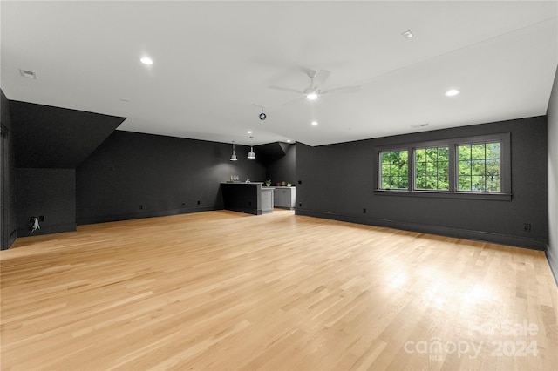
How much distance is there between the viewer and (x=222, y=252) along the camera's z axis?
13.4ft

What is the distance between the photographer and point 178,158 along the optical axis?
865cm

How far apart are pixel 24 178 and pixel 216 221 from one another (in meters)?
4.30

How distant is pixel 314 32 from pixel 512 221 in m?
5.15

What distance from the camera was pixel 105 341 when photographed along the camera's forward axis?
180 centimetres

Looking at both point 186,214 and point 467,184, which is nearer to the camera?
point 467,184

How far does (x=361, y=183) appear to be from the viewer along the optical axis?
6.95 m

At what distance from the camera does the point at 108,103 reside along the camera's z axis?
454 cm

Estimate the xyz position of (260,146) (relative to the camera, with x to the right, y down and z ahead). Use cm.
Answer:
(-82, -170, 1062)

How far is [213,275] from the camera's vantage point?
3.07 metres

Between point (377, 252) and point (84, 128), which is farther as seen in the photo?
point (84, 128)

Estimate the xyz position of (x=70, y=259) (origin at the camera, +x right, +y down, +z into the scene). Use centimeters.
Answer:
(-321, 113, 374)

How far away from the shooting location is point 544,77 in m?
2.97

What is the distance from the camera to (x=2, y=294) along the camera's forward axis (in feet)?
8.43

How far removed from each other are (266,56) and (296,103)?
1624 mm

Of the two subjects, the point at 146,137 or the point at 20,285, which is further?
the point at 146,137

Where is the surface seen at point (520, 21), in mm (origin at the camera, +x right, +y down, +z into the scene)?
(2048, -1391, 2057)

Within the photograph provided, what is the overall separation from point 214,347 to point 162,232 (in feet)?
15.0

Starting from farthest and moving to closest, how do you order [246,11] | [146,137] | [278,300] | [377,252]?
1. [146,137]
2. [377,252]
3. [278,300]
4. [246,11]

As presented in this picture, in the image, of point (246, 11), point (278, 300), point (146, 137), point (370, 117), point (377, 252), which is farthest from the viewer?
point (146, 137)

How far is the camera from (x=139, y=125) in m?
6.65

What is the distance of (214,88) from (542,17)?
3.66 meters

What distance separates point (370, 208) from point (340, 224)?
0.92 meters
